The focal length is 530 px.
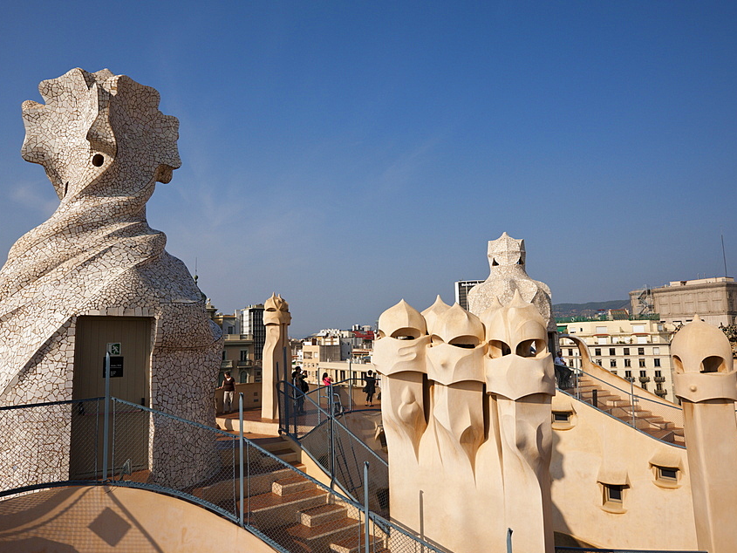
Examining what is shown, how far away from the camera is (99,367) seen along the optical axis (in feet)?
27.0

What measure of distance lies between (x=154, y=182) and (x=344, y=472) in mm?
6569

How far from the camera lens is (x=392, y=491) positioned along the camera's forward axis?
7458mm

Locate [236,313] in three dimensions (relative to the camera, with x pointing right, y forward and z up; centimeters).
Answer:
(-1945, 7851, -551)

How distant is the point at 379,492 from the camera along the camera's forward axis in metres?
12.5

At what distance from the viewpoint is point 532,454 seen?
20.4 feet

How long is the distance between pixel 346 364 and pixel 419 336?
4634 cm

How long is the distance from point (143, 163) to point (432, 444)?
713cm

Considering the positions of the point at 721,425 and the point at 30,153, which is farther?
the point at 30,153

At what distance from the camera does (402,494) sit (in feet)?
24.1

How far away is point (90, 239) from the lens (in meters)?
8.69

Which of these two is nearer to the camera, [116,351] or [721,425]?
[721,425]

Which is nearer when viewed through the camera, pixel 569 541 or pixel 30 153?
pixel 30 153

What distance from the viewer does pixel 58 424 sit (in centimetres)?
753

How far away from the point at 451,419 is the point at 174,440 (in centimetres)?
443

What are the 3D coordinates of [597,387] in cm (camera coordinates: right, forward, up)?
(745, 1728, -362)

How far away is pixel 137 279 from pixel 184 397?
206 centimetres

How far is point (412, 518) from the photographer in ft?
23.5

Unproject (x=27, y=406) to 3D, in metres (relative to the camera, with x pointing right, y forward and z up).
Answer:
(-4.23, 6.59, -1.62)

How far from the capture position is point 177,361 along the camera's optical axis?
8.69 metres

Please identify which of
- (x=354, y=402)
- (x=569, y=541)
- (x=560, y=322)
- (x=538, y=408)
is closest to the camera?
(x=538, y=408)

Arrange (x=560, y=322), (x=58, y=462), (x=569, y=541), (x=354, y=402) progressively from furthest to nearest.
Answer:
(x=560, y=322)
(x=354, y=402)
(x=569, y=541)
(x=58, y=462)

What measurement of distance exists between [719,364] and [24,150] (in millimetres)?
11840
